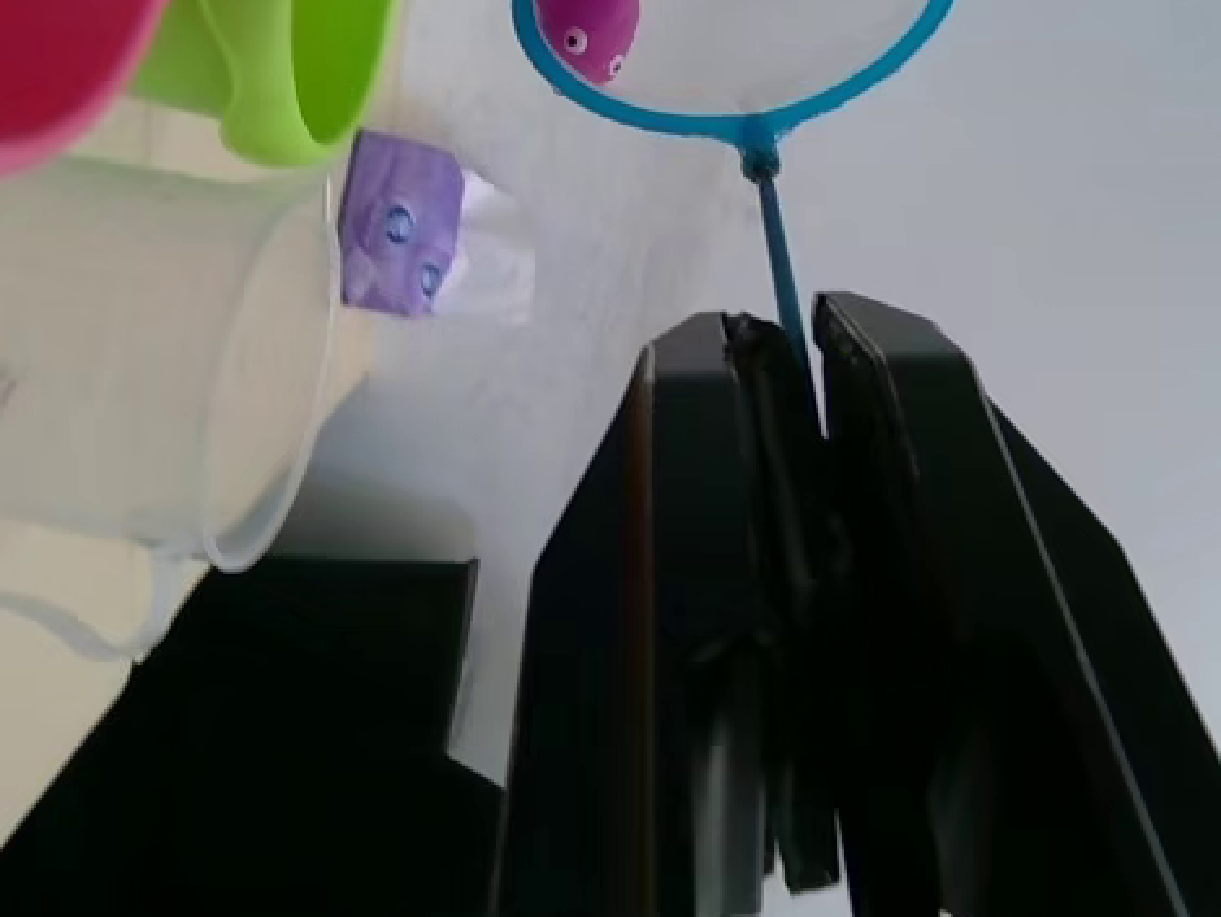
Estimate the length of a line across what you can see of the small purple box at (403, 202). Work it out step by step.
Actual size ≈ 10.9 cm
Endpoints: (382, 309), (415, 143)
Apparent size = √((415 − 382)² + (309 − 143)²) = 169 px
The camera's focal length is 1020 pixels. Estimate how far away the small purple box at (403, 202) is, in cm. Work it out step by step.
Depth = focal length × actual size / apparent size = 1020 × 10.9 / 169 = 65.8 cm
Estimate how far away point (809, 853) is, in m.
0.069
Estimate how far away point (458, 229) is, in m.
0.692
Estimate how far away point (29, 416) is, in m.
0.225
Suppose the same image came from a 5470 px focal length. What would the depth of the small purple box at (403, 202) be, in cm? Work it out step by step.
Depth = focal length × actual size / apparent size = 5470 × 10.9 / 169 = 352.8 cm
